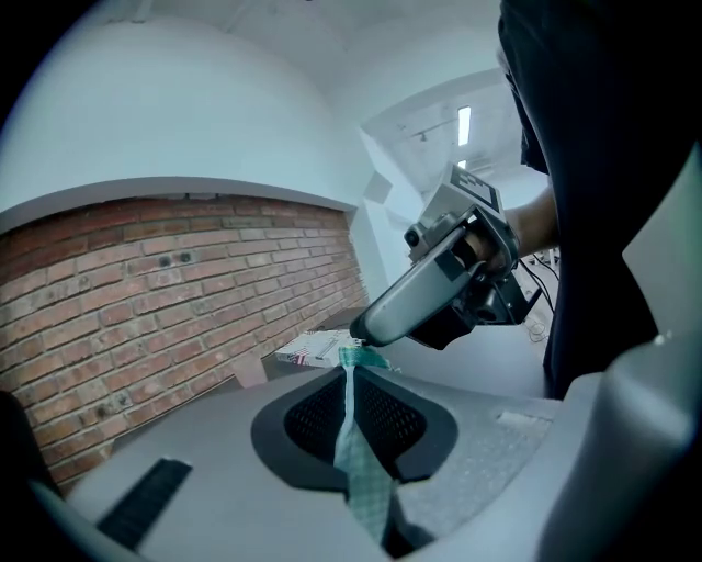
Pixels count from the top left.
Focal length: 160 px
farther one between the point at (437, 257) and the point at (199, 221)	the point at (199, 221)
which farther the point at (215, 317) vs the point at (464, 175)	the point at (215, 317)
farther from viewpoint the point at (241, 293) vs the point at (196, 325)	the point at (241, 293)
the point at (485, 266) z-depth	119 mm
